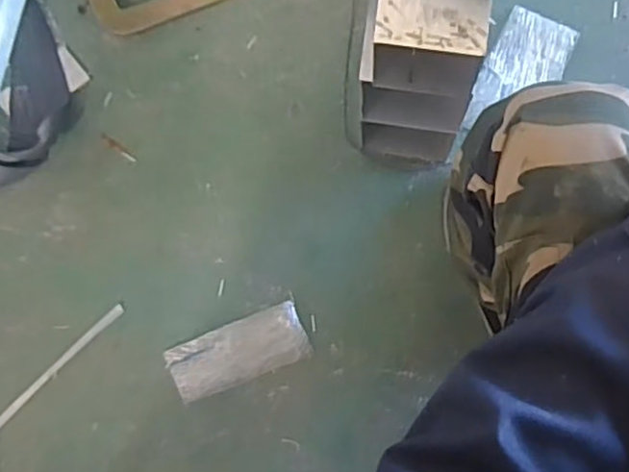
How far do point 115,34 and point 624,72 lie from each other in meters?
0.693

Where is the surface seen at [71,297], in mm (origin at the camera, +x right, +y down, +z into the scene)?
(-305, 84, 892)

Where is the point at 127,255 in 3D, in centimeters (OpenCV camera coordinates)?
(-23.5, 3.0, 89.6)

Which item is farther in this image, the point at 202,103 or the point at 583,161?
the point at 202,103

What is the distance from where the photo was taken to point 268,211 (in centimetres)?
89.1

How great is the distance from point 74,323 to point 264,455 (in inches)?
11.63

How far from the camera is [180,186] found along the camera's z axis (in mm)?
899

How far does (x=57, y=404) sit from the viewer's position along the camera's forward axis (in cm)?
86.9

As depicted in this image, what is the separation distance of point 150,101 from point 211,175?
0.424 feet

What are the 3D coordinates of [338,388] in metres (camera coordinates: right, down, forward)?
(0.034, 0.201, 0.848)

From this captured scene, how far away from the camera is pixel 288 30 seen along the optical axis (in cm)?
93.3

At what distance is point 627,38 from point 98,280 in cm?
78.5

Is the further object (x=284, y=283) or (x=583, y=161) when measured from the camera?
(x=284, y=283)

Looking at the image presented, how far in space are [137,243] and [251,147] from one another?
7.65 inches

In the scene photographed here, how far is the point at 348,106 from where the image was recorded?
35.57 inches

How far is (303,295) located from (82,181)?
321mm

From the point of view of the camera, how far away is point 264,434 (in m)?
0.838

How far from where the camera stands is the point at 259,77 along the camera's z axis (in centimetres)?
92.4

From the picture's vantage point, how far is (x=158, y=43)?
94.4 cm

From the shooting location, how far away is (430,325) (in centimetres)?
85.9
